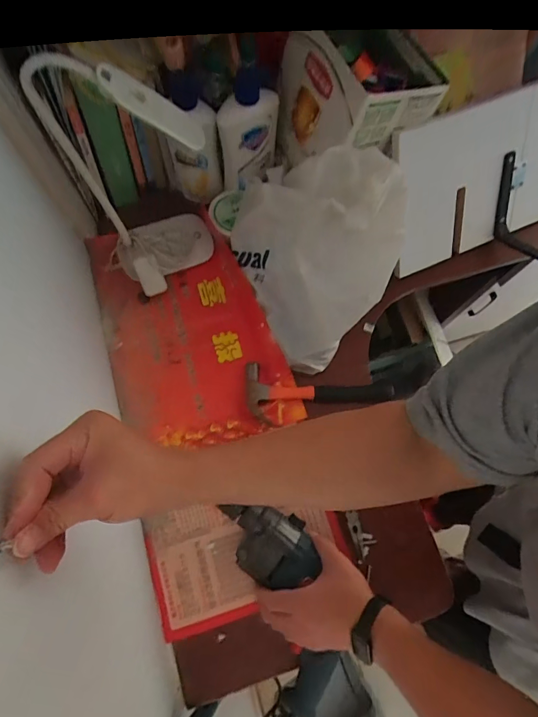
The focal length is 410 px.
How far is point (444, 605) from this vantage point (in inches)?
23.13

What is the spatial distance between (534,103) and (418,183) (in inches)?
7.97

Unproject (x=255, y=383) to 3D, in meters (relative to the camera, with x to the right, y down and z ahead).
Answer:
(-0.022, 0.040, 0.642)

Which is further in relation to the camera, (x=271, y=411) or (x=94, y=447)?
(x=271, y=411)

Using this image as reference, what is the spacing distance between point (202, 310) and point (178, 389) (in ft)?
0.478

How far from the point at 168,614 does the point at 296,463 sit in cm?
36.8

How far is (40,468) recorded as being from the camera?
28.6 centimetres

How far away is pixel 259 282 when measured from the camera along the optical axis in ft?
2.181

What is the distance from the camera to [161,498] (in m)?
0.314

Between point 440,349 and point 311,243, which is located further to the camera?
point 440,349

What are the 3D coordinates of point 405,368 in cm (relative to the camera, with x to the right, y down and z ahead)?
(42.0, 3.1, 124.8)

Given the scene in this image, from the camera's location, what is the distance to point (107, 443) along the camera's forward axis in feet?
1.003

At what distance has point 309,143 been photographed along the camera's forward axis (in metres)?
0.662

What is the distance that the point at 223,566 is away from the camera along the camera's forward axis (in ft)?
1.912

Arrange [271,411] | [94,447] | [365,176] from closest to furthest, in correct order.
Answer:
1. [94,447]
2. [365,176]
3. [271,411]

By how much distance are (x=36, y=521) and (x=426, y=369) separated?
3.853 ft

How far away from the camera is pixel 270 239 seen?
2.073ft

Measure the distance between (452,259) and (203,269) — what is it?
0.457 metres

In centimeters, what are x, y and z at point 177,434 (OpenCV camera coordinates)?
(-14.4, 12.0, 63.7)

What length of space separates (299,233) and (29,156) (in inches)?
14.69

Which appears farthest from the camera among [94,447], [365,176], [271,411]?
[271,411]

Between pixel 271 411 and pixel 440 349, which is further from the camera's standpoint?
pixel 440 349

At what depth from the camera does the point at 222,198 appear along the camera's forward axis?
68.2 centimetres
